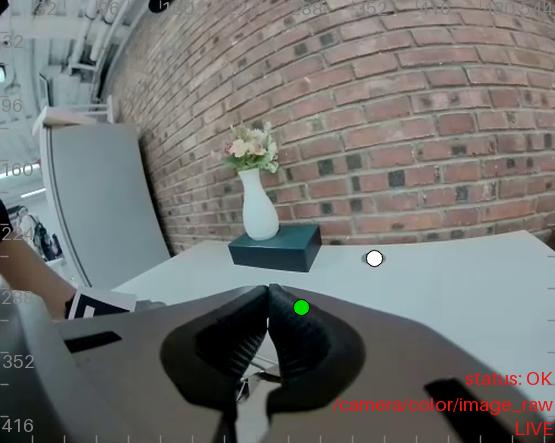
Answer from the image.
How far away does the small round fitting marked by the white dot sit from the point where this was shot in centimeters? About 39.1 centimeters
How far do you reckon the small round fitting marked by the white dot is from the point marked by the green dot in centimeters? About 38.9 centimeters
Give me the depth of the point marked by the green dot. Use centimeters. About 8.3 centimeters
